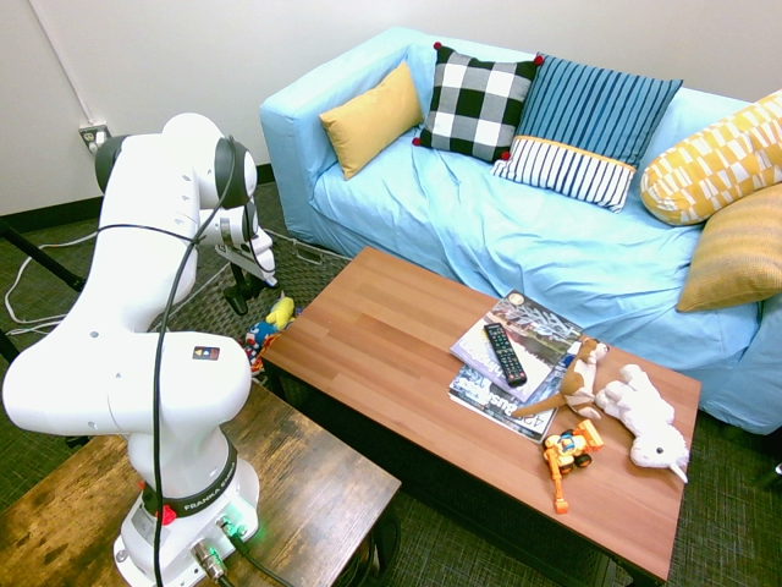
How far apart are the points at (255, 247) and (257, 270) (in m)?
0.08
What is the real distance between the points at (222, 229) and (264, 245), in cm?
14.5
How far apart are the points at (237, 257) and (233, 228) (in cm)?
20.3
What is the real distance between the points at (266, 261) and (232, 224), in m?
0.17
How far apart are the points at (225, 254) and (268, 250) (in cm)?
15.1
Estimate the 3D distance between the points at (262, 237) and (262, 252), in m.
0.04
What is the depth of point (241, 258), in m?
1.28
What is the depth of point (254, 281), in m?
1.32
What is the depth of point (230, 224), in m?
1.10
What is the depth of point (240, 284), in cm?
137.9
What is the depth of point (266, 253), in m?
1.25
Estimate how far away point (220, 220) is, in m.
1.10
